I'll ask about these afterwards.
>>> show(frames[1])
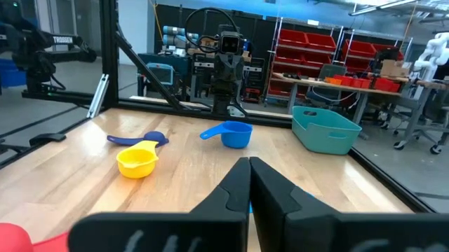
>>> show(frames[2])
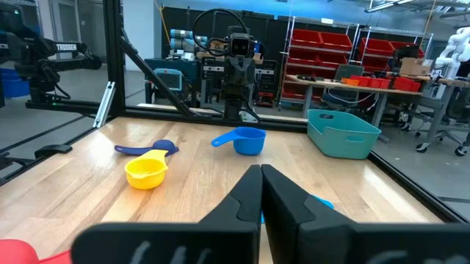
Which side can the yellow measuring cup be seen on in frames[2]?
Left
